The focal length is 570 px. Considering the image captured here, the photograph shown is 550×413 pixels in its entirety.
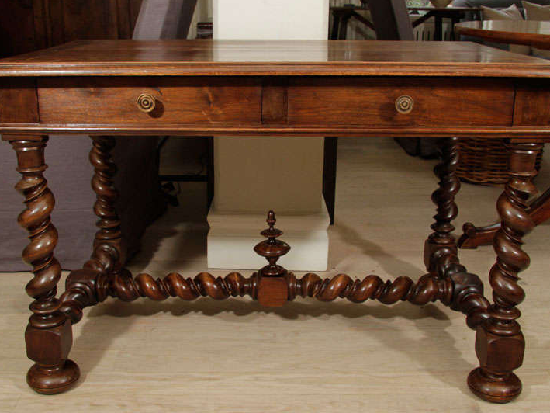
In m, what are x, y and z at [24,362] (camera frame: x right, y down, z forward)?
(-0.57, 0.36, 1.31)

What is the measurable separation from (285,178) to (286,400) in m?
0.74

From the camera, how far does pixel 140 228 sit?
196 cm

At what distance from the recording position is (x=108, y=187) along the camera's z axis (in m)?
1.54

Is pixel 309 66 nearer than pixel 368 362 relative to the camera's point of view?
Yes

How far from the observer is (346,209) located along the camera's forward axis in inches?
92.0

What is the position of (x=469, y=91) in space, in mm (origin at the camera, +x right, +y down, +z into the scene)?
(359, -213, 1063)

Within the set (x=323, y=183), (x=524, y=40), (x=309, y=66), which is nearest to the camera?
(x=309, y=66)

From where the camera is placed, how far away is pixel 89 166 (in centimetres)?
167

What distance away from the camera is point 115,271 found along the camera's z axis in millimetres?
1530

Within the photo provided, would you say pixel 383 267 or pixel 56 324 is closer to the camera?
pixel 56 324

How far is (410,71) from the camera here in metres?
1.03

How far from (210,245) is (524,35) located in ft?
3.56

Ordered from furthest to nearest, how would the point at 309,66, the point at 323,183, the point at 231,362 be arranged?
the point at 323,183 → the point at 231,362 → the point at 309,66

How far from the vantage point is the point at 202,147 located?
122 inches

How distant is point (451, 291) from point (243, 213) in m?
0.68

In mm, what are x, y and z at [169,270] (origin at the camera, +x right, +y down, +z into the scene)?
(-329, 199, 1784)

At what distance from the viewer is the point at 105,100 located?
1.06 m

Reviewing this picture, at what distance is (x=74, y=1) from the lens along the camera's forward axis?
3.38 m

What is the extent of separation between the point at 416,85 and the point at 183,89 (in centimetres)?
43

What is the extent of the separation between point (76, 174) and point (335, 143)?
895mm

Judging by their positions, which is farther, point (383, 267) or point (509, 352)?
point (383, 267)

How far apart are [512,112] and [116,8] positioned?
2835mm
